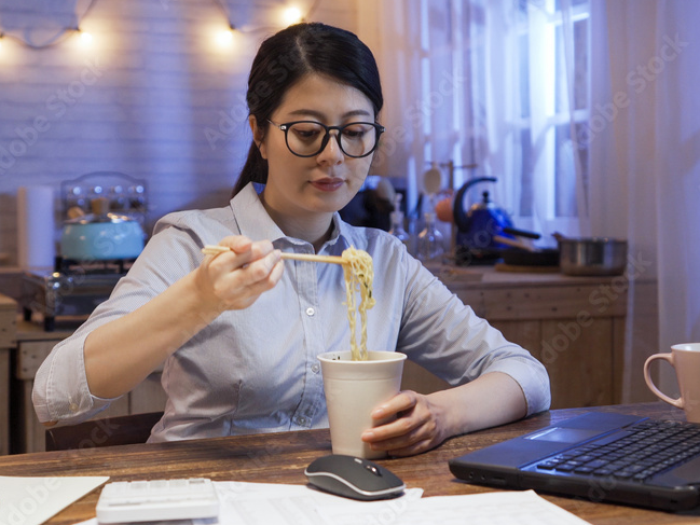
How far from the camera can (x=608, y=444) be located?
3.38 feet

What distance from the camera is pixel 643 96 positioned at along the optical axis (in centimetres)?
253

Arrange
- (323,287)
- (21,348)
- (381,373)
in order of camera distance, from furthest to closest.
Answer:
(21,348) > (323,287) > (381,373)

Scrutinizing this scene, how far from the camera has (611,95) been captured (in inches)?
106

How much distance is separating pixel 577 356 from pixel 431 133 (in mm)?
1642

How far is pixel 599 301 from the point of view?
2.67m

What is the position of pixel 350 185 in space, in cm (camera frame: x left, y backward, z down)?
(0, -139, -12)

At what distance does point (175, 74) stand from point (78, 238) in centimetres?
202

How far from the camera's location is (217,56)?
14.8 ft

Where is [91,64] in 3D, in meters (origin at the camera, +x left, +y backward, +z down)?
(1.30, -4.26, -1.00)

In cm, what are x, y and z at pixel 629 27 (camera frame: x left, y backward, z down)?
(-84, -258, -71)

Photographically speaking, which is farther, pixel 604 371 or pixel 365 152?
pixel 604 371

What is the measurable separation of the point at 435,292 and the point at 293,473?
2.10 feet

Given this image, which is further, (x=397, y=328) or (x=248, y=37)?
(x=248, y=37)

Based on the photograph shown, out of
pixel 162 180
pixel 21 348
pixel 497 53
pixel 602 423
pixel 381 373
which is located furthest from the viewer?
pixel 162 180

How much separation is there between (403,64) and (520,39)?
3.20 ft

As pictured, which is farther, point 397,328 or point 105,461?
point 397,328

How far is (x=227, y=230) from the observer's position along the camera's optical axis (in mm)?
1459

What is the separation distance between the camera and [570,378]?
8.75 ft

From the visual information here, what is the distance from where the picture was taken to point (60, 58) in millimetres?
4205

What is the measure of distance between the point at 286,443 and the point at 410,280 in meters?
0.51

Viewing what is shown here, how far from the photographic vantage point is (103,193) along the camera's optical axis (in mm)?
4262

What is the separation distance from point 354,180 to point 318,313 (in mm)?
225
